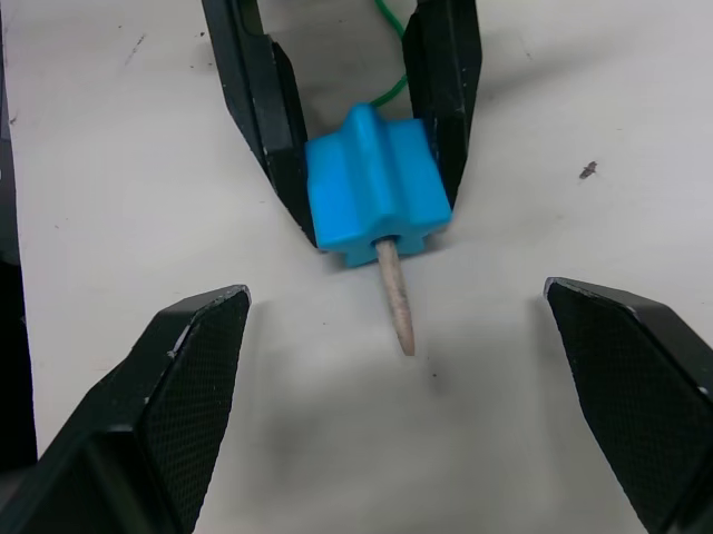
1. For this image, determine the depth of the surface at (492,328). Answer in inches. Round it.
The depth is 4in.
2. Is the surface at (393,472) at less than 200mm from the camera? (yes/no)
yes
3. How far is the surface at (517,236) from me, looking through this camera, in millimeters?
Depth: 114mm.
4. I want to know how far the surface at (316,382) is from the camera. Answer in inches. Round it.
Close to 4in.
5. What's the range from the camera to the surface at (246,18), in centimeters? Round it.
That's 10cm.
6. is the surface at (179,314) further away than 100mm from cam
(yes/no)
no
